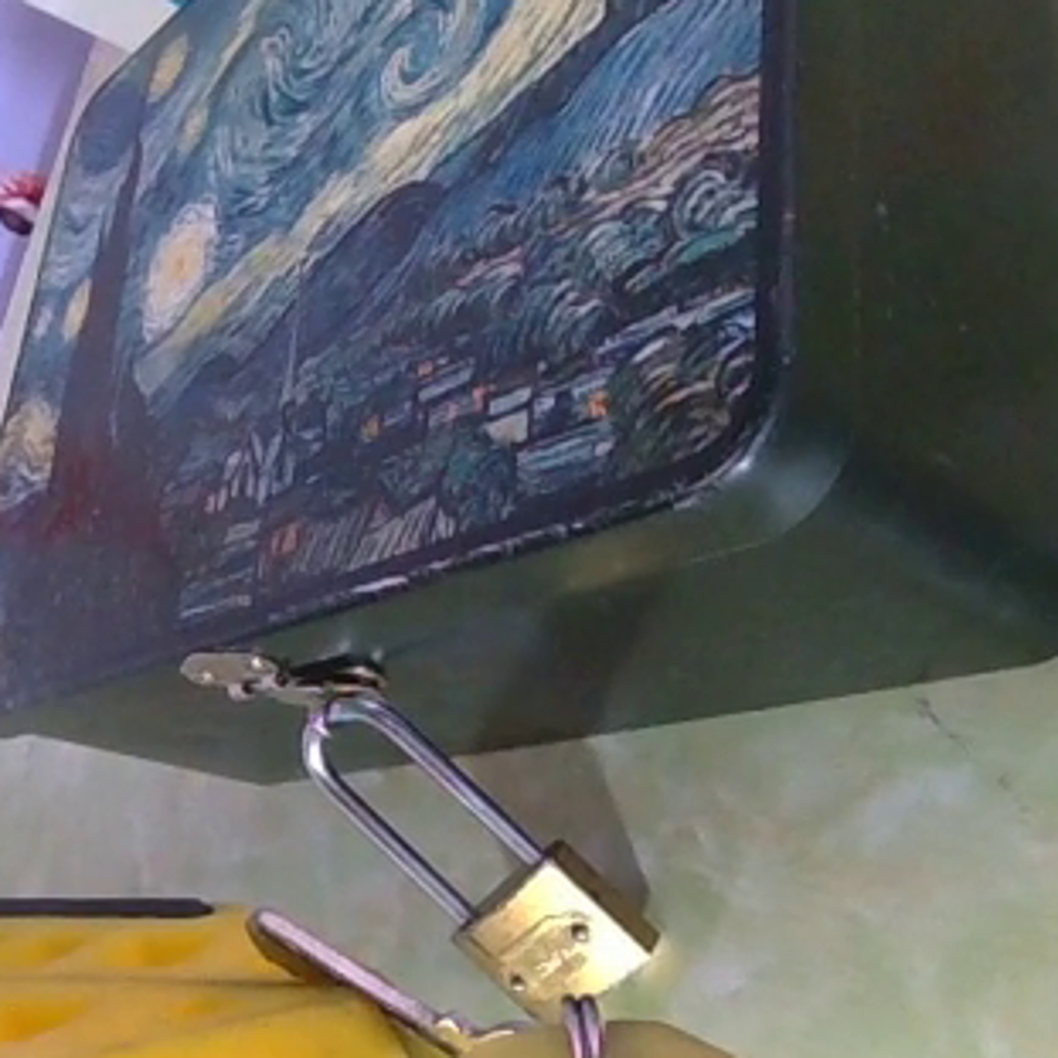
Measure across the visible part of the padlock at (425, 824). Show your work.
Actual size ≈ 7.2 cm
Endpoints: (308, 726), (615, 984)
Size in the image = √((615 - 308)² + (984 - 726)²) = 401 px
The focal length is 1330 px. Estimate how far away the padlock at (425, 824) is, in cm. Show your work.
Depth = focal length × actual size / size in the image = 1330 × 7.2 / 401 = 23.9 cm
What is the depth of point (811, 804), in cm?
22.9
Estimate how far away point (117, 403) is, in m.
0.28
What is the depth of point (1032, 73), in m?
0.22
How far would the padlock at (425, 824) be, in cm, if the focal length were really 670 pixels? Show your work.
Depth = focal length × actual size / size in the image = 670 × 7.2 / 401 = 12.0 cm
